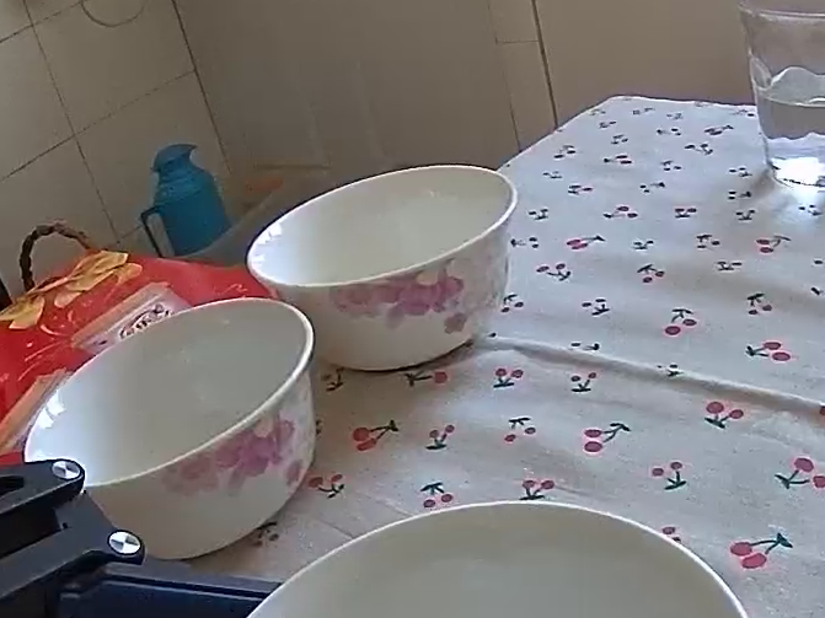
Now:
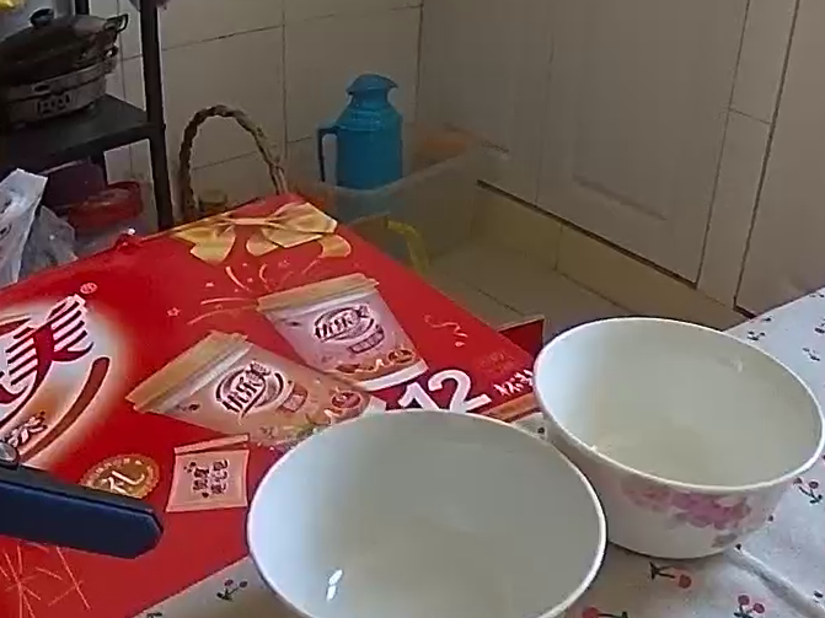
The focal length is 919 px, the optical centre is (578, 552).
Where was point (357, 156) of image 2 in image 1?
[184, 224]
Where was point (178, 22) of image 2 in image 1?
out of view
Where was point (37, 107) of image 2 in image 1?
out of view
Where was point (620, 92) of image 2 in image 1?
[397, 70]
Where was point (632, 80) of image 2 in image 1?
[403, 54]
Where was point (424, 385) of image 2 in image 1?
hidden
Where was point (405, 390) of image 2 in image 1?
hidden
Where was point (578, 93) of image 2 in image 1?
[361, 87]
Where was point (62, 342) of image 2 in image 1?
out of view
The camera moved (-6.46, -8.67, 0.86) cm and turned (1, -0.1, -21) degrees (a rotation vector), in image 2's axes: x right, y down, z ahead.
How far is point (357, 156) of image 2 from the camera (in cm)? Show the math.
In image 1: (184, 224)
Lens distortion: too large to triangulate
Estimated depth ≈ 149.3 cm
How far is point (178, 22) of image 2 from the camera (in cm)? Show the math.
In image 1: out of view, so can't triangulate
Estimated depth ≈ 129.1 cm
